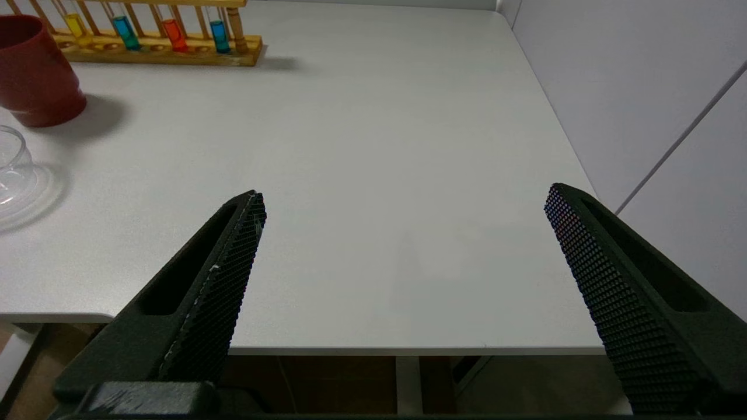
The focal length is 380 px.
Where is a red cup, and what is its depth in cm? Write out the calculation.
Location: (42, 98)
Edges: (43, 23), (43, 126)
Size in the image = 126 − 23 = 103 px
Real size ≈ 10.4 cm
Depth = focal length × real size ÷ size in the image = 380 × 10.4 ÷ 103 = 38.4 cm
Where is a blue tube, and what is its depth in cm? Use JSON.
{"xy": [216, 24], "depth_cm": 48.3}
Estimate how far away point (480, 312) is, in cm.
29.8
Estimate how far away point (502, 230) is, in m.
0.354
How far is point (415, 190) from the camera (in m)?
0.381
